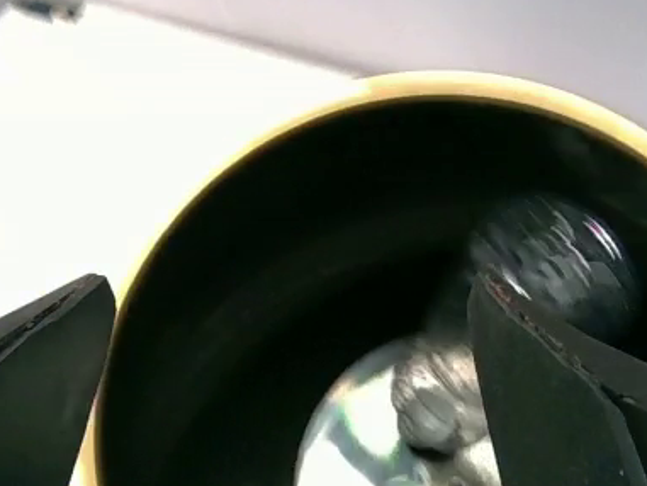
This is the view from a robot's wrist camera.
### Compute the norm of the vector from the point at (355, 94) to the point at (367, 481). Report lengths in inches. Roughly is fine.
11 inches

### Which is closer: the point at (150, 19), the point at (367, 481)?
the point at (367, 481)

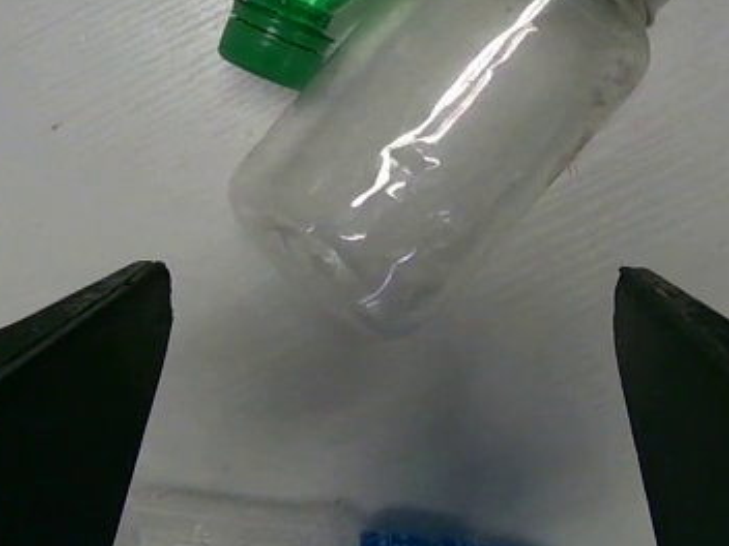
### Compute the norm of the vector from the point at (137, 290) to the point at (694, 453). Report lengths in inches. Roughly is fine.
4 inches

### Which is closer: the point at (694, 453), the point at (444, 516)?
the point at (694, 453)

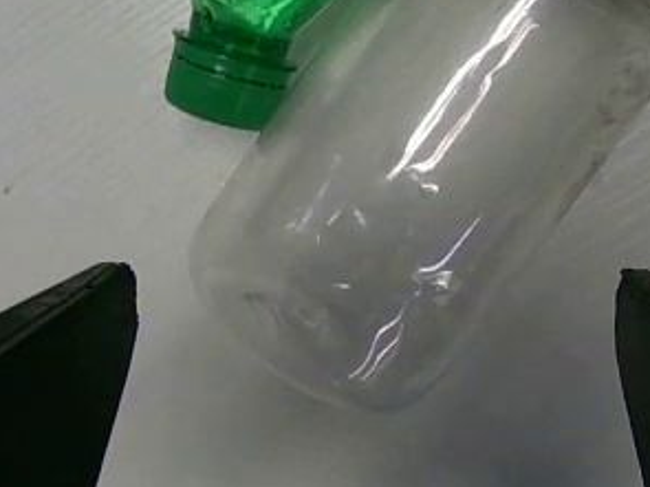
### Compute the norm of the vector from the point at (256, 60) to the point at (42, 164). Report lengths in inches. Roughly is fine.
3 inches

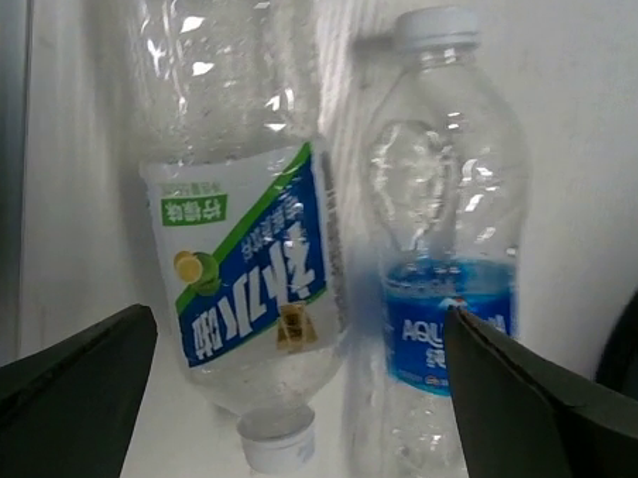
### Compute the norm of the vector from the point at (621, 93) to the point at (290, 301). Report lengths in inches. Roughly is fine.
8 inches

